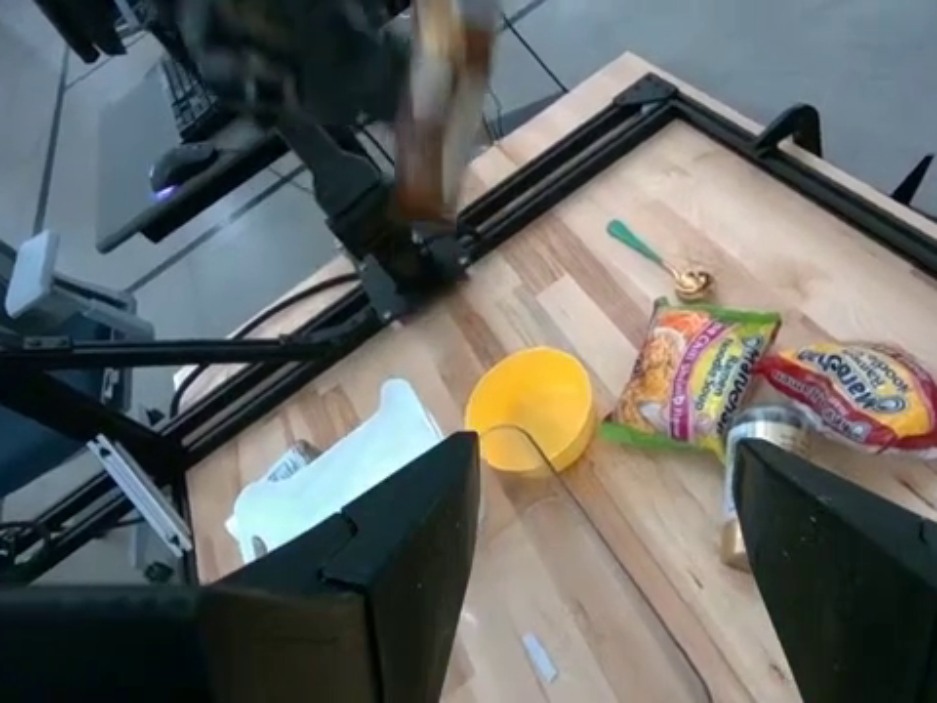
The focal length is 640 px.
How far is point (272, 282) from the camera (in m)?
2.359
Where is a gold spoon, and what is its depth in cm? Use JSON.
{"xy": [692, 280], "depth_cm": 60.6}
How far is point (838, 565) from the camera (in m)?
0.074
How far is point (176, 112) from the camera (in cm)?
116.1
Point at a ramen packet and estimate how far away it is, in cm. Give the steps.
Location: (699, 354)
Opposite edges: (659, 446), (720, 306)
Span in the image = √((720 - 659)² + (446 - 306)²) = 153 px
Real span ≈ 13.5 cm
Depth = focal length × real span / span in the image = 640 × 13.5 / 153 = 56.5 cm
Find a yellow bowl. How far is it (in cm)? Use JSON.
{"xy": [531, 397], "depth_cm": 58.7}
